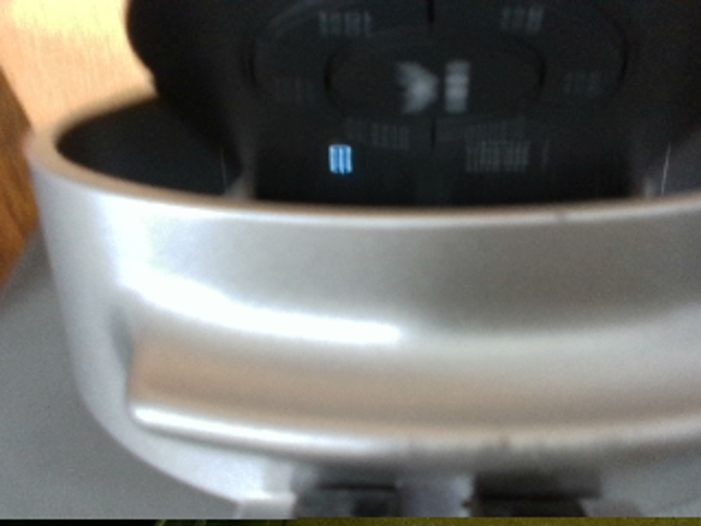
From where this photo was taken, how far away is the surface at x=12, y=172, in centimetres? 55.5 centimetres
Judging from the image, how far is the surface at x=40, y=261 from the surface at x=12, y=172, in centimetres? 8.1 centimetres
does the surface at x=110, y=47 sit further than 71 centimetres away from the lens no
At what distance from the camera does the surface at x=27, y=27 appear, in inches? 20.1 inches
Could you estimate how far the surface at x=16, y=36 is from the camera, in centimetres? 51.8 centimetres
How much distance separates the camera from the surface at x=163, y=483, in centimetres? 38.9 centimetres
